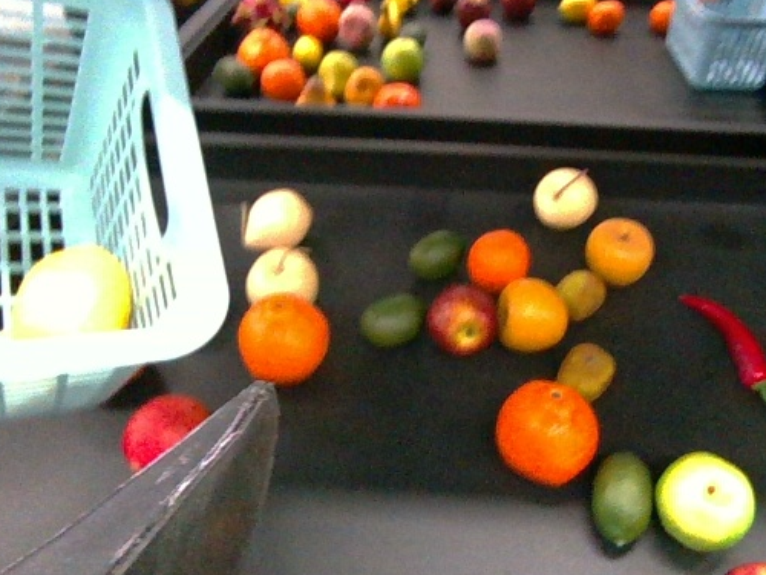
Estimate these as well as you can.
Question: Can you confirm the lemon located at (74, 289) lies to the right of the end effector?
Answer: nope

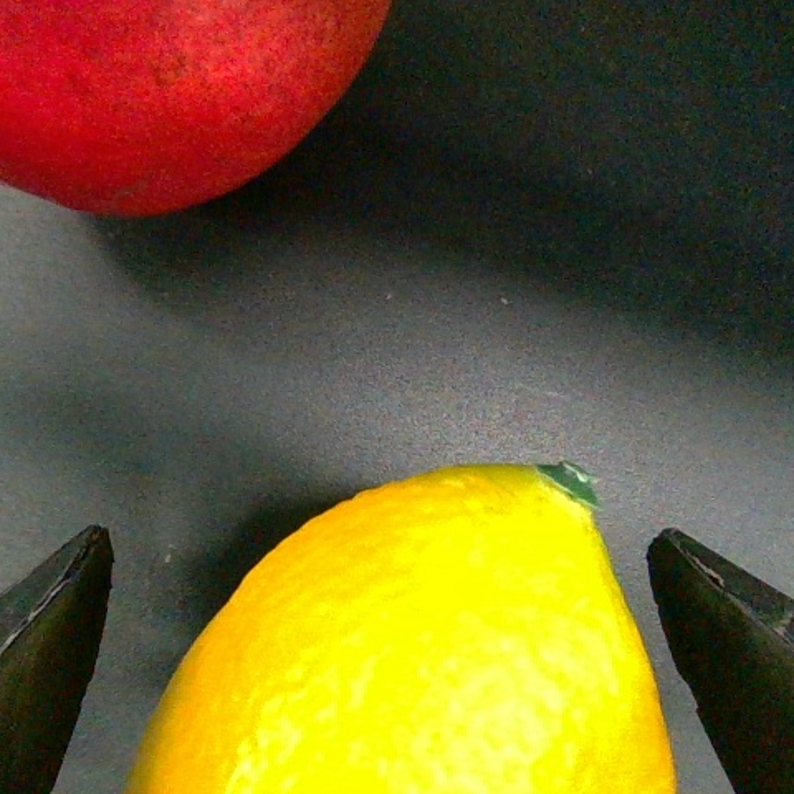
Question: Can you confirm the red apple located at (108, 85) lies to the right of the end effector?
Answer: nope

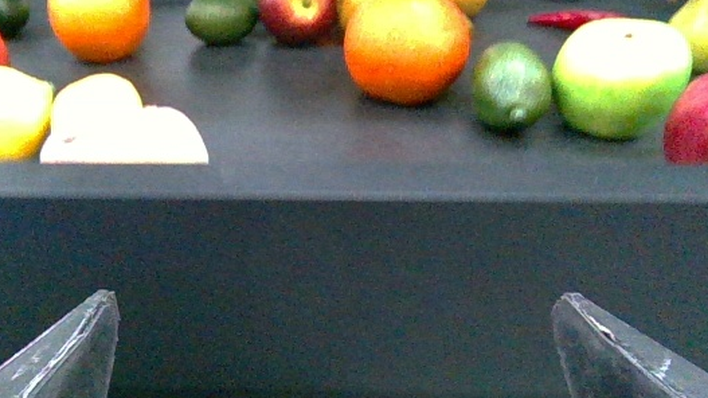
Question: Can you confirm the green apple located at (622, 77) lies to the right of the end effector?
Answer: yep

